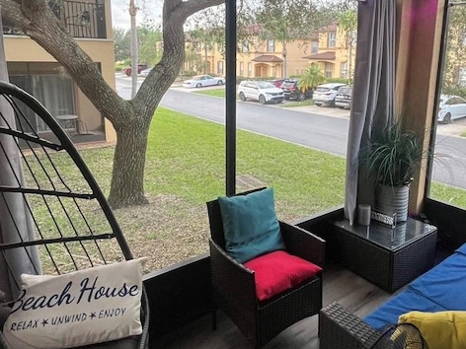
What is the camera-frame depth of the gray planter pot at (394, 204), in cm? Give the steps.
Opposite edges: (399, 185), (399, 223)
Actual size across the line of sight ~ 30.7 cm
Size in pixels = 223 - 185 = 38 px
Focal length ~ 370 px
Depth = focal length * actual size / size in pixels = 370 * 30.7 / 38 = 298.9 cm
